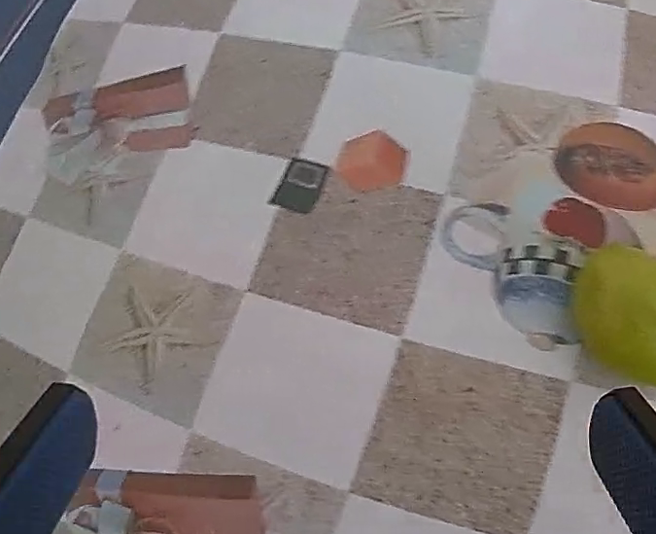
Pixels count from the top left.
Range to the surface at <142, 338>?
Roughly 0.24 m.
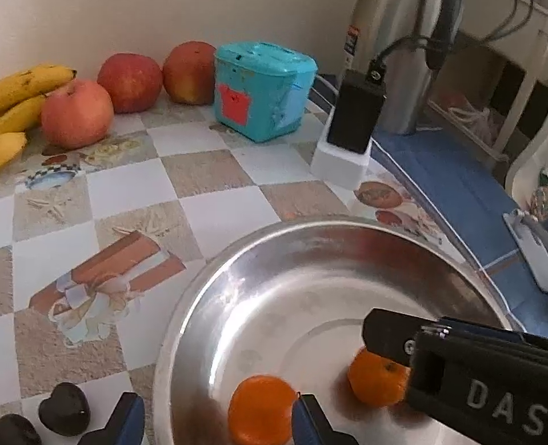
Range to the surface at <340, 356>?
Roughly 0.20 m.
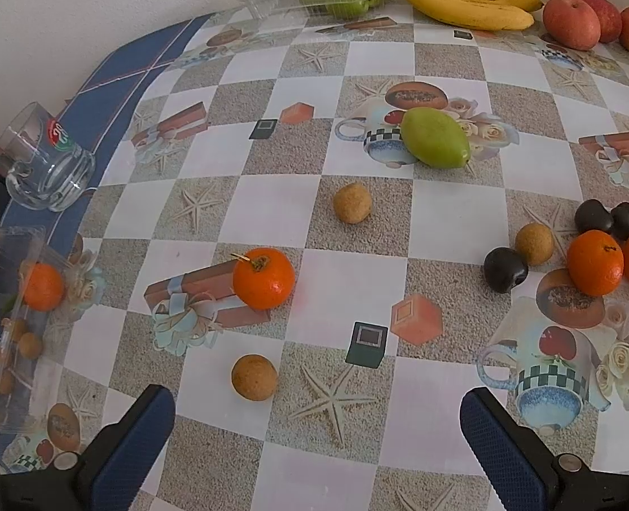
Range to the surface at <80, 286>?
Roughly 0.26 m.
